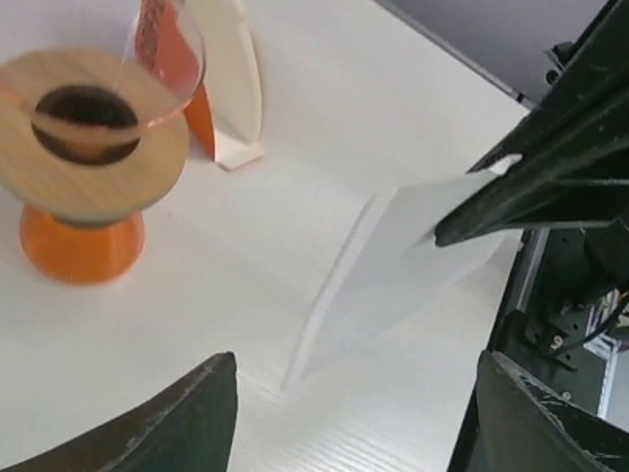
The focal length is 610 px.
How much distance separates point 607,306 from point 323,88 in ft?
1.274

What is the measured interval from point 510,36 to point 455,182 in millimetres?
721

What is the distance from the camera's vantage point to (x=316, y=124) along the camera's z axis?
641mm

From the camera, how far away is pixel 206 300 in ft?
1.655

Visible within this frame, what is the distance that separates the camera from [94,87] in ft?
1.300

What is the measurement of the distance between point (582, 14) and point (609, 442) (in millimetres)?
795

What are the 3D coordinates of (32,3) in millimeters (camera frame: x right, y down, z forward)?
(-151, -124, 353)

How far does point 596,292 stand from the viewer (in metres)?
0.598

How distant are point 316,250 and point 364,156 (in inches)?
5.25

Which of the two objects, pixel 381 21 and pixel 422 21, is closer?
pixel 381 21

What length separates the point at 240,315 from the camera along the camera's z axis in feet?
1.665

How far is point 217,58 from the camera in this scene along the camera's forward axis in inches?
22.20

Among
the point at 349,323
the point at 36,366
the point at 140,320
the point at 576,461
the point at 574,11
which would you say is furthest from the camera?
the point at 574,11

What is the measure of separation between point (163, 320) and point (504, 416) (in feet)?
1.303

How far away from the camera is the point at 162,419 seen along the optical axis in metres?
0.100

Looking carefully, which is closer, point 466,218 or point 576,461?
point 576,461

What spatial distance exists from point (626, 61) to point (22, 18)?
1.029 ft

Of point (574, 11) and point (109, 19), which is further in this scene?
point (574, 11)

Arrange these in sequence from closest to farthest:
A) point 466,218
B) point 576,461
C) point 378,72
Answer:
1. point 576,461
2. point 466,218
3. point 378,72

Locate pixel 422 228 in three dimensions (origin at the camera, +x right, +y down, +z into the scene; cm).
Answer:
(3.3, -0.2, 18.7)

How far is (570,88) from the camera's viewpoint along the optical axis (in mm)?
178

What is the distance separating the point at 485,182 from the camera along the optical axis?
18.2 cm

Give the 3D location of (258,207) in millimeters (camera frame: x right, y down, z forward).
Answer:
(-50, -25, 566)
